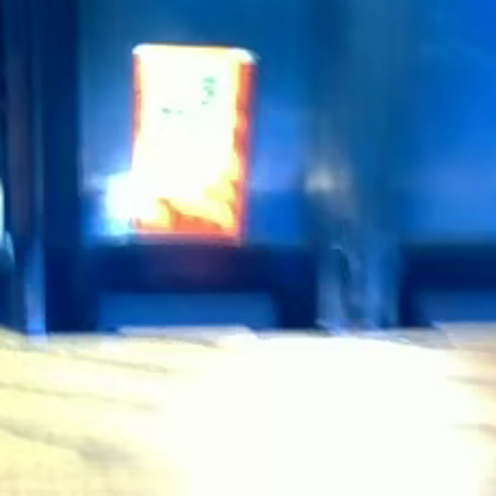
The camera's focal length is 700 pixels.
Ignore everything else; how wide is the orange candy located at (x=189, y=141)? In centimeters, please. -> About 3.5 cm.
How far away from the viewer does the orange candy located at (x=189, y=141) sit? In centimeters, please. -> Approximately 20.5 cm.
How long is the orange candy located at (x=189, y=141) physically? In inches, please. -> It comes to about 2.3 in.
